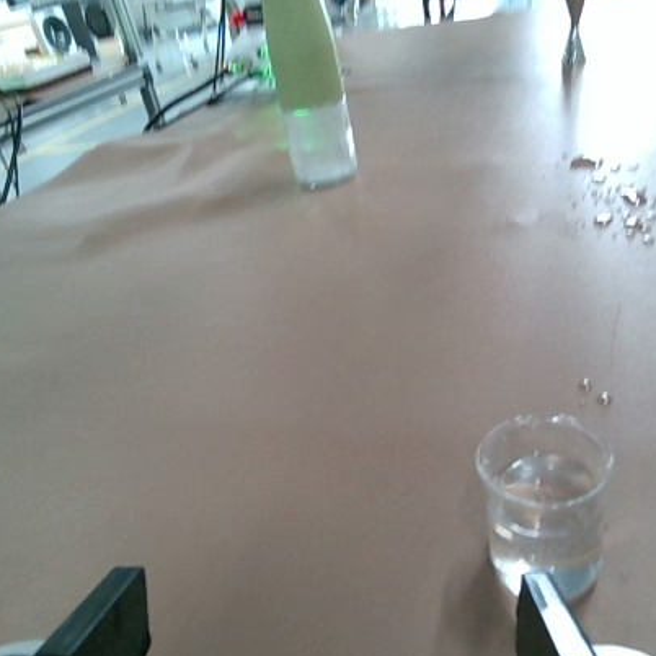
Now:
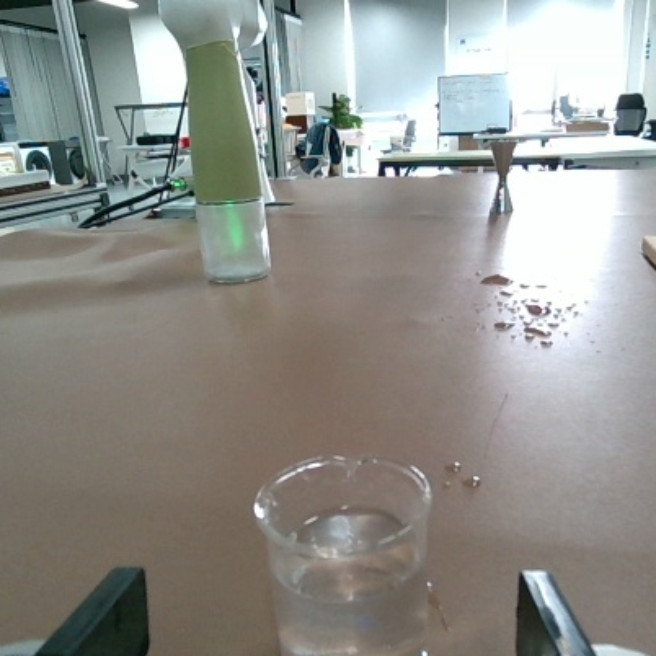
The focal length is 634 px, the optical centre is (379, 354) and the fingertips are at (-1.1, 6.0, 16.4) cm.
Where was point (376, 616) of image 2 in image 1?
[572, 538]
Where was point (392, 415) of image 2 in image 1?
[518, 333]
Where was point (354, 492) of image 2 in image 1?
[539, 441]
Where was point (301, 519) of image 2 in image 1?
[504, 468]
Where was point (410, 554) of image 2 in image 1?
[596, 500]
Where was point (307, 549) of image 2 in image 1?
[512, 492]
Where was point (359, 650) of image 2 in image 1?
[559, 560]
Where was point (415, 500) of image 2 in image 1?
[596, 454]
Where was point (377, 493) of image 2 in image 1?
[557, 442]
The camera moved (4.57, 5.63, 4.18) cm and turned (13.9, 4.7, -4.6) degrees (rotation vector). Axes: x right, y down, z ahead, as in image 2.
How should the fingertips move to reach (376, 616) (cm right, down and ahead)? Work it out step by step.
In image 1: (572, 538)
Lens distortion: small
Corrected for the turn = (572, 538) rotated by (-13.9, -4.7, 4.6) degrees = (511, 730)
Disparity in x = 511 - 376 = 135 px
Pixels from centre = 511 - 379 = 132 px
Depth = (focal length × move right - pixels from centre × move ahead) / disparity = (634 × 4.57 - 132 × 4.18) / 135 = (2897.38 - 551.76) / 135 = 2345.62 / 135 = 17.4 cm
Right of the camera = (x - centre x) × depth / focal length = (376 - 379) × 17.4 / 634 = -0.1 cm
Down from the camera = (y - centre y) × depth / focal length = (616 - 354) × 17.4 / 634 = 7.2 cm
Offset = (right, down, depth) - fingertips = (-0.1, 7.2, 17.4) - (-1.1, 6.0, 16.4) = (1.0, 1.2, 1.0) cm
Would closing now pinch that exact spot? maybe
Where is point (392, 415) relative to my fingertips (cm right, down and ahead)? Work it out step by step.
In image 1: (518, 333)
Lens distortion: small
Corrected for the turn = (518, 333) rotated by (-13.9, -4.7, 4.6) degrees = (462, 497)
Disparity in y = 497 - 415 = 82 px
Pixels from centre = 497 - 354 = 143 px
Depth = (focal length × move down - pixels from centre × move ahead) / disparity = (634 × 5.63 - 143 × 4.18) / 82 = (3569.42 - 597.74) / 82 = 2971.68 / 82 = 36.2 cm
Right of the camera = (x - centre x) × depth / focal length = (392 - 379) × 36.2 / 634 = 0.7 cm
Down from the camera = (y - centre y) × depth / focal length = (415 - 354) × 36.2 / 634 = 3.5 cm
Offset = (right, down, depth) - fingertips = (0.7, 3.5, 36.2) - (-1.1, 6.0, 16.4) = (1.8, -2.5, 19.8) cm
Would closing now pinch that exact spot? no
